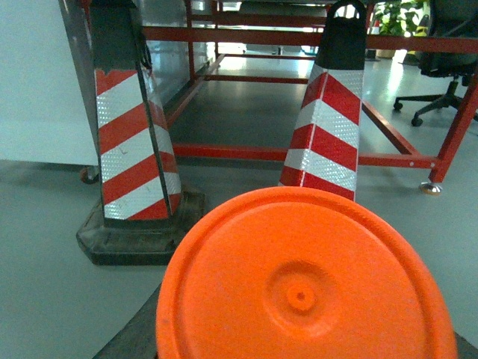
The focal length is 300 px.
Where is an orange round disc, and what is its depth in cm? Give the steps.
Pixel: (291, 272)
Edges: (166, 272), (429, 272)
Apparent span = 429 - 166 = 263 px
Physical span ≈ 5.9 cm
Distance = focal length × physical span / apparent span = 300 × 5.9 / 263 = 6.7 cm
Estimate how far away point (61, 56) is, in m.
0.94
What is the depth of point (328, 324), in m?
0.07
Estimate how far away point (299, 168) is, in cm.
84.4
